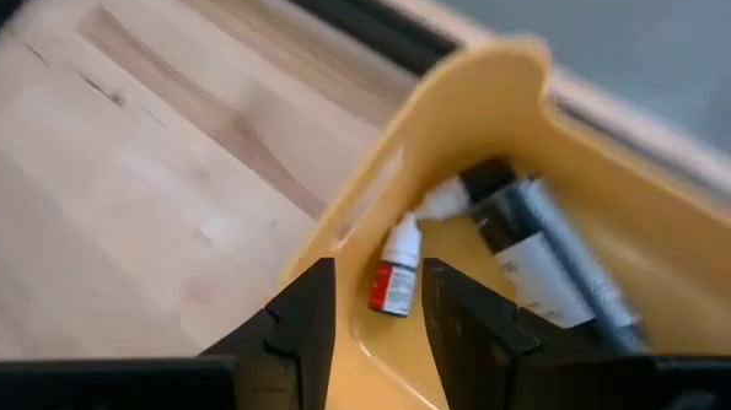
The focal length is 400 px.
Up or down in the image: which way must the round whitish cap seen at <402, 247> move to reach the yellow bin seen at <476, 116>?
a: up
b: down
a
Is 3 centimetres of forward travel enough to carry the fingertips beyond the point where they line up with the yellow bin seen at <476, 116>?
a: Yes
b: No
b
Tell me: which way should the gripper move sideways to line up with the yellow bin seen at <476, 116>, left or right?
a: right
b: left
a
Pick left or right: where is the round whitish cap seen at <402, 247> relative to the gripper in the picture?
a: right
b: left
a
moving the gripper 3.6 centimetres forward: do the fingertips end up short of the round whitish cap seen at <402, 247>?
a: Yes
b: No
a
